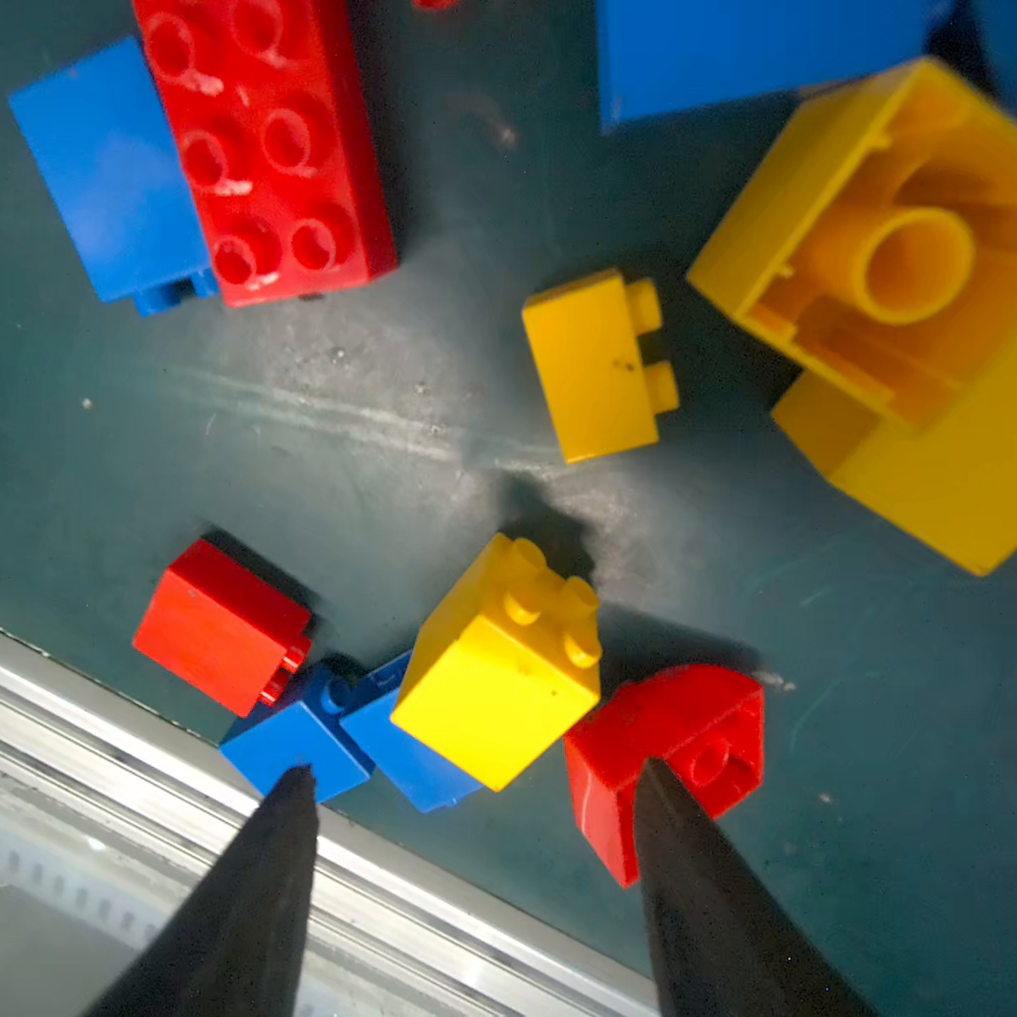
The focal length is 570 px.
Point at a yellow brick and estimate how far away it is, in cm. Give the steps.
Position in the image: (501, 683)
Edge pixels: (442, 755), (573, 578)
Size in pixels = sqrt((573 - 442)**2 + (755 - 578)**2) = 220 px
Actual size ~ 5.1 cm
Distance from the camera = focal length * actual size / size in pixels = 570 * 5.1 / 220 = 13.2 cm
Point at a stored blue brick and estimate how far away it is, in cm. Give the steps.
Position in the image: (292, 732)
Edge pixels: (281, 696), (349, 788)
Size in pixels = sqrt((349 - 281)**2 + (788 - 696)**2) = 114 px
Actual size ~ 3.4 cm
Distance from the camera = focal length * actual size / size in pixels = 570 * 3.4 / 114 = 17.0 cm
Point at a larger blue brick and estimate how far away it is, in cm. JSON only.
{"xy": [89, 114], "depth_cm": 10.9}
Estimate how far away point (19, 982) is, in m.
0.289
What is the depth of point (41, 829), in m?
0.232
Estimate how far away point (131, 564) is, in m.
0.173
